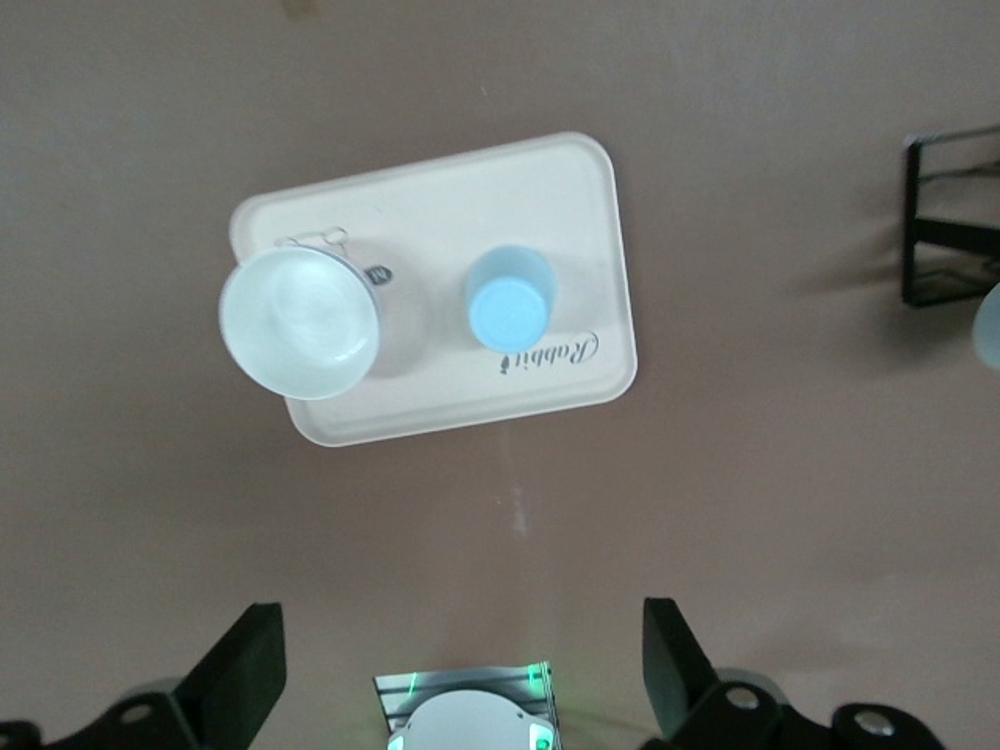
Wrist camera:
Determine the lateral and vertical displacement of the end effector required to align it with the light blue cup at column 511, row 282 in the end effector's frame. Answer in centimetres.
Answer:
Move the gripper 1.4 cm to the right and 10.7 cm up.
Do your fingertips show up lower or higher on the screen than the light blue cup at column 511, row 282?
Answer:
In the picture, the fingertips appear lower than the light blue cup at column 511, row 282.
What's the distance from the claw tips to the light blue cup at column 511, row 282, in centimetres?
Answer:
The light blue cup at column 511, row 282 is 27.7 cm away.
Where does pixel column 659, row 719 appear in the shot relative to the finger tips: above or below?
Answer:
In the shot, pixel column 659, row 719 is below the finger tips.
